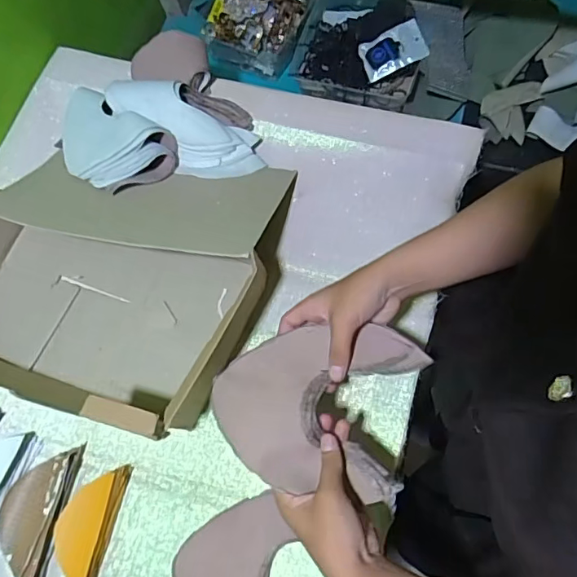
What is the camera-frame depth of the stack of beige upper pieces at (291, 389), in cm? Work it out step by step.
Edge pixels: (228, 366), (427, 366)
Actual size across the view ≈ 18.0 cm
Size in pixels = 427 - 228 = 199 px
Focal length ≈ 510 px
Distance from the camera = focal length · actual size / size in pixels = 510 · 18.0 / 199 = 46.1 cm
